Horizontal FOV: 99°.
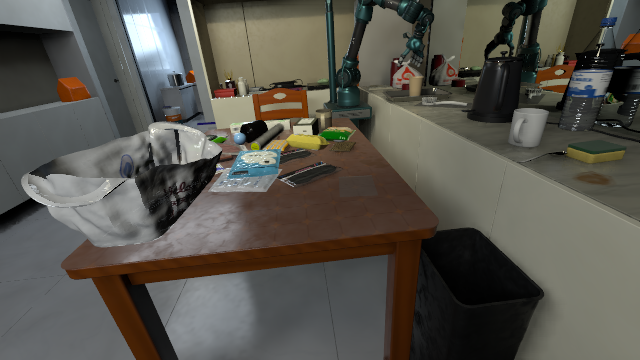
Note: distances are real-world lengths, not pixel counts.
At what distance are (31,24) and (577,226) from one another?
415.1 centimetres

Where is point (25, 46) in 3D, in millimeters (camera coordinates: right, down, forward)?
(-3117, -1413, 2925)

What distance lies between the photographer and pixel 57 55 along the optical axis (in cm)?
319.5

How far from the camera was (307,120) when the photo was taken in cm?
131.1

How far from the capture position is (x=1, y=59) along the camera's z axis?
2670 mm

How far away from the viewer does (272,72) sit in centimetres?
249.6

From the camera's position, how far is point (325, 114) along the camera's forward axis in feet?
4.383

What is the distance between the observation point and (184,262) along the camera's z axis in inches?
23.07

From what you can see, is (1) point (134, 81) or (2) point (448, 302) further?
(1) point (134, 81)

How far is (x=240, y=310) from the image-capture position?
1385 millimetres

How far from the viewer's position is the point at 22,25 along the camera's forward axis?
2529mm

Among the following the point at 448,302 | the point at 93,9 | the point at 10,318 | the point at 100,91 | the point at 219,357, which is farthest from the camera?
the point at 93,9

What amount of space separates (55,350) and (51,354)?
0.018m

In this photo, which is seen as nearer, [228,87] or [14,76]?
[228,87]

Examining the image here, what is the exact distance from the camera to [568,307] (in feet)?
1.885

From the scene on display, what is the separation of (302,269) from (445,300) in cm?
105.5

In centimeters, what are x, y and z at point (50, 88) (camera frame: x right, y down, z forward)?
(-309.4, -105.0, 317.3)

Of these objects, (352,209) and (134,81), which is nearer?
(352,209)

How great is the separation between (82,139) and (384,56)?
10.946 feet

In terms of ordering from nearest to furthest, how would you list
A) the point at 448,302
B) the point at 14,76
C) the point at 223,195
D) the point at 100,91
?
1. the point at 448,302
2. the point at 223,195
3. the point at 14,76
4. the point at 100,91

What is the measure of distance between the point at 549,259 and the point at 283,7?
97.22 inches

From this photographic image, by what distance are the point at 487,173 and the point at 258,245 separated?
0.657 m

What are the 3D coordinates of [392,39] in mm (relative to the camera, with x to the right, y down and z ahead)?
(574, -1113, 2189)
